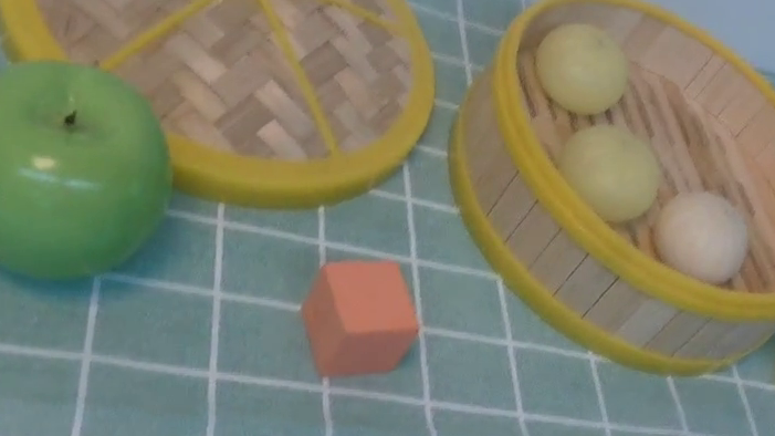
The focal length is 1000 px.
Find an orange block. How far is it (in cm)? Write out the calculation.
Location: (356, 312)
Edges: (352, 261), (366, 373)
Apparent size = √((366 − 352)² + (373 − 261)²) = 113 px
Physical size ≈ 5.0 cm
Depth = focal length × physical size / apparent size = 1000 × 5.0 / 113 = 44.2 cm
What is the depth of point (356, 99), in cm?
51.9
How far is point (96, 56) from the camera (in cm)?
45.3
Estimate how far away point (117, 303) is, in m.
0.414
